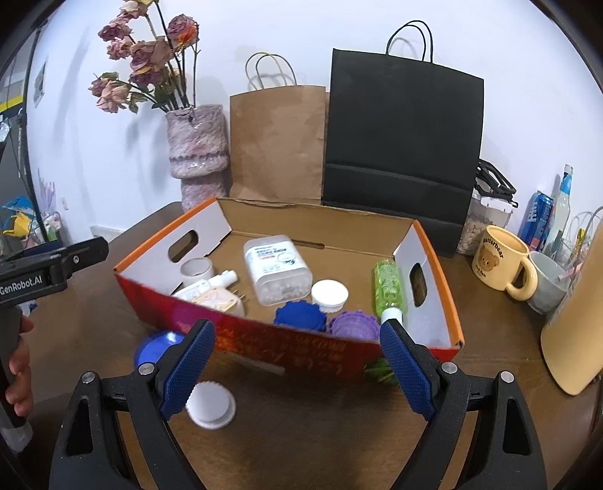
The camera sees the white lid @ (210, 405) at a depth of 14.0 centimetres.
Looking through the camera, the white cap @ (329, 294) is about 24.8 centimetres away.
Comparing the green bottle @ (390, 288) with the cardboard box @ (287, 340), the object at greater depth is the green bottle.
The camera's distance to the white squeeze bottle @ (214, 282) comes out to 25.0 centimetres.
